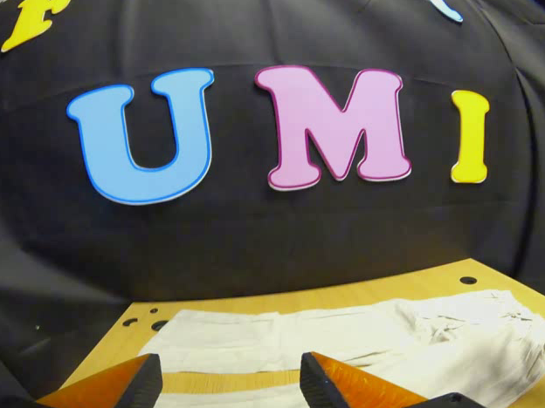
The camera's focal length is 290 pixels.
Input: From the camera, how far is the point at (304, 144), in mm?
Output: 560 mm
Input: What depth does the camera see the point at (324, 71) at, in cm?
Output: 53.0 cm
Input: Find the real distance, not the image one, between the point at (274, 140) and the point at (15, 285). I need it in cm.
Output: 82.2 cm
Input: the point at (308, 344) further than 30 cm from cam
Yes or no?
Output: Yes
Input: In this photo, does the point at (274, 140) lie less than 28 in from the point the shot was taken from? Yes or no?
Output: Yes
